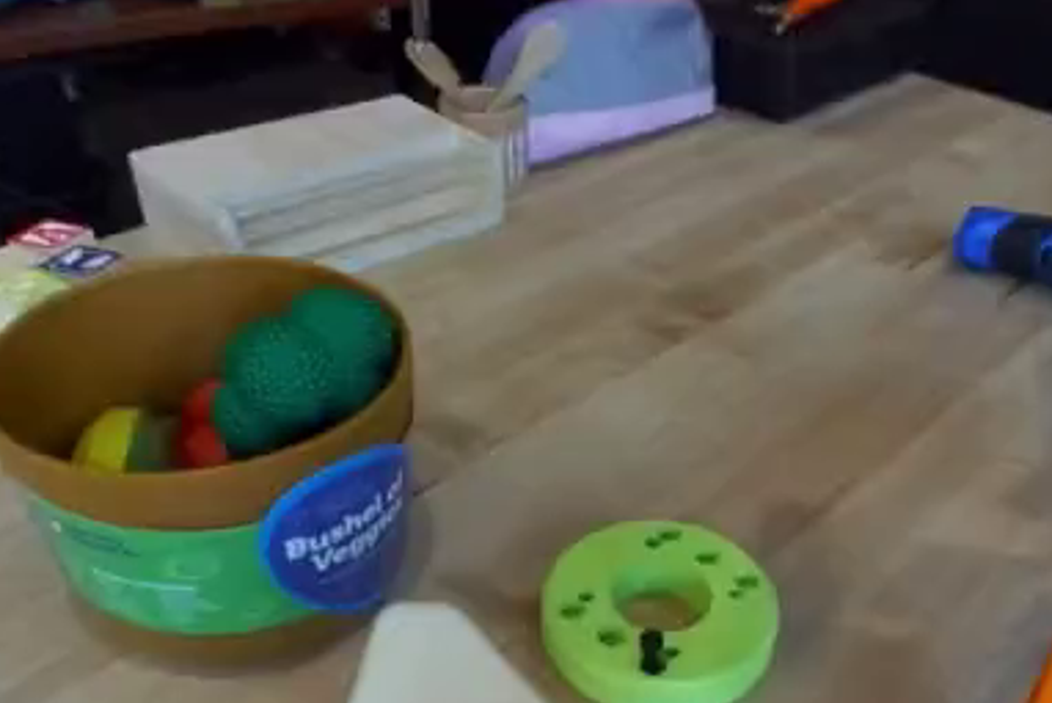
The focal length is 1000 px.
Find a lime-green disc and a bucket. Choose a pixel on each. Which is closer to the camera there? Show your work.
Lime-green disc: pixel (659, 599), depth ~ 40.7 cm
Bucket: pixel (152, 533), depth ~ 31.1 cm
Compare the depths: 31.1 < 40.7
Closer: bucket
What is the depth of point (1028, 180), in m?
0.780
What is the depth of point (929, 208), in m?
0.731
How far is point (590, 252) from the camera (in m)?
0.646
